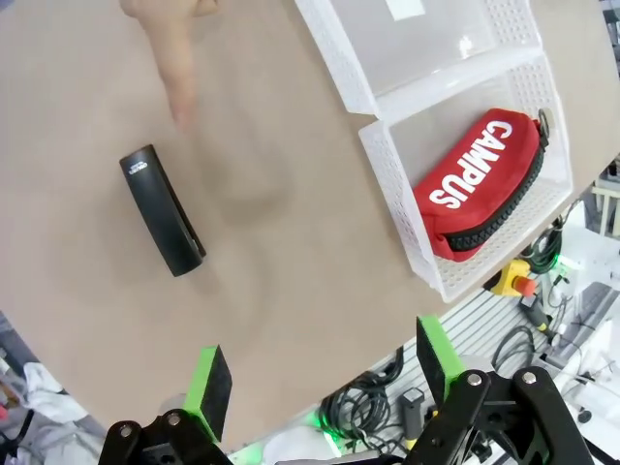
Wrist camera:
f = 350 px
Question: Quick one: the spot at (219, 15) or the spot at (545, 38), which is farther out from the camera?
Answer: The spot at (545, 38).

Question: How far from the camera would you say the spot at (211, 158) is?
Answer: Approx. 12.5in.

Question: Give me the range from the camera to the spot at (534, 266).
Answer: Approx. 27.5in.

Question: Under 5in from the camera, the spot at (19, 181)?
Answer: Nope.

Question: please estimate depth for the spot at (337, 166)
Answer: Approx. 14.4in.

